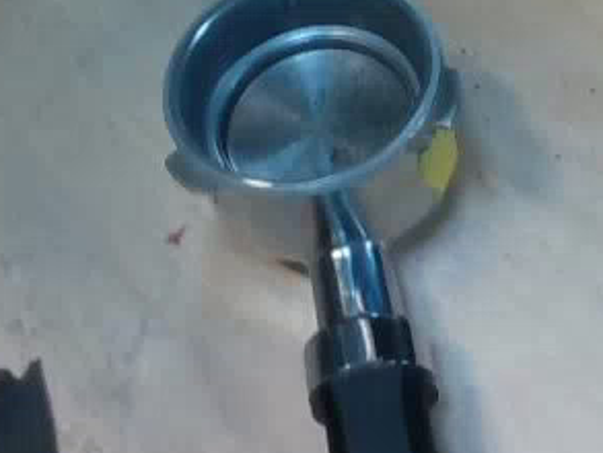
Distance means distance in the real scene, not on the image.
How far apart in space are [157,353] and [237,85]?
2.45 inches

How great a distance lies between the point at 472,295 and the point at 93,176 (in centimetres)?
9.7

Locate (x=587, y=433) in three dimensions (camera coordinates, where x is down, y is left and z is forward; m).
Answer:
(0.042, -0.059, 0.259)

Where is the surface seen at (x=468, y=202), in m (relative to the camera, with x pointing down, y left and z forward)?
(-0.005, -0.038, 0.286)

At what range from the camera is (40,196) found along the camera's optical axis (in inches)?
12.11

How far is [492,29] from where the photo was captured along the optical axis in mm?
304

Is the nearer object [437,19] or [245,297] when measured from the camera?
[245,297]

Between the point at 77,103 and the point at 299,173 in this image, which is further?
the point at 77,103

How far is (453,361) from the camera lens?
0.887 ft

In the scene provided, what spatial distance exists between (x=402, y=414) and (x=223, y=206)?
57 mm

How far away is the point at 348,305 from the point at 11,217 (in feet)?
0.314

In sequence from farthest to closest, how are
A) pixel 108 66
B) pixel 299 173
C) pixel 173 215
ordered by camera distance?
1. pixel 108 66
2. pixel 173 215
3. pixel 299 173

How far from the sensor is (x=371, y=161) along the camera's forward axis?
0.810 feet

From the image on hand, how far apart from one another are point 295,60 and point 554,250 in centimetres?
7.3

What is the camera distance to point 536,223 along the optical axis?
0.280m

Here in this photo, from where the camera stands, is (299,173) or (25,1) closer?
(299,173)

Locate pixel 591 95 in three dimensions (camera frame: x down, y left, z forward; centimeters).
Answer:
(-3.1, -6.8, 29.1)

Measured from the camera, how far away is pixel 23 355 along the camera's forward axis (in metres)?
0.291

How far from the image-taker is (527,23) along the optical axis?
303 mm

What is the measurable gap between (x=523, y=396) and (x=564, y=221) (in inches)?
1.63

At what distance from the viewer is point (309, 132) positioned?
281 millimetres

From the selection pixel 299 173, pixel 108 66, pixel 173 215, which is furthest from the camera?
pixel 108 66

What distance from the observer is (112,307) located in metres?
0.292
